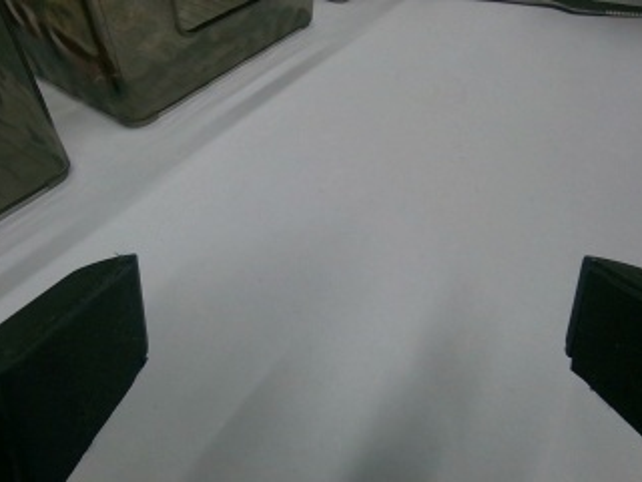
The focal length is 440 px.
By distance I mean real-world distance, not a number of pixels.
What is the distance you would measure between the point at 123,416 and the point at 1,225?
0.307ft

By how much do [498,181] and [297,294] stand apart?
111mm

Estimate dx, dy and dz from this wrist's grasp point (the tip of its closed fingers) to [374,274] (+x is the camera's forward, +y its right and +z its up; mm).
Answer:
(49, 11, -6)

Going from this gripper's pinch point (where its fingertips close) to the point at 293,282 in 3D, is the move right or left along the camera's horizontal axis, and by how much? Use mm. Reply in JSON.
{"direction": "left", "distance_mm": 19}

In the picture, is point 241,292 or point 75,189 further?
point 75,189

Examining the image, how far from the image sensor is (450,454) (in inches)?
4.88

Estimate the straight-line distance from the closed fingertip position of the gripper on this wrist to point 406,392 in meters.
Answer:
0.049

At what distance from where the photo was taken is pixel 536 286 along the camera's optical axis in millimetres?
164

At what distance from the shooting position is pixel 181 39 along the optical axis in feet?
0.642

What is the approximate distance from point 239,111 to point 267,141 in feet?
0.089

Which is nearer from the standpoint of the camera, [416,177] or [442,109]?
[416,177]

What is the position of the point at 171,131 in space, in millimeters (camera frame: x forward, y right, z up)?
(203, -71, 52)

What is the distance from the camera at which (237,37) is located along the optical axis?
0.226 metres

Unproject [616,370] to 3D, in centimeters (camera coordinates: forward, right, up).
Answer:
(7.6, 5.2, -2.3)

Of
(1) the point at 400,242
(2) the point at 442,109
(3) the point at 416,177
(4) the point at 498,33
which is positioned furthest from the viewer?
(4) the point at 498,33

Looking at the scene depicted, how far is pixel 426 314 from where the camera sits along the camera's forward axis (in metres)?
0.153

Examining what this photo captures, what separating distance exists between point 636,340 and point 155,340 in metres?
0.126

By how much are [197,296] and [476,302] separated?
3.91 inches

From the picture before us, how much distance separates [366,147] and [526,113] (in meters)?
0.099

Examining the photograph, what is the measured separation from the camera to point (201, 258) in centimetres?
16.0

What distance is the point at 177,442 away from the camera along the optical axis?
0.395 feet

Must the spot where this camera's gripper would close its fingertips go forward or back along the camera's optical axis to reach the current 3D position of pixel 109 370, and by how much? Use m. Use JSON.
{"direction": "back", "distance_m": 0.038}

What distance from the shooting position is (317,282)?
158 mm

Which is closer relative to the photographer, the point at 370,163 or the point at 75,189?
the point at 75,189

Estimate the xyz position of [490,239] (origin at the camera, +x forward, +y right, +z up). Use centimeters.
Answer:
(17.7, 6.9, 0.0)

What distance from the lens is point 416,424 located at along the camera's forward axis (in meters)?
0.129

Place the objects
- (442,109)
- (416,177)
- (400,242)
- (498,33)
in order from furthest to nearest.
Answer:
(498,33) → (442,109) → (416,177) → (400,242)
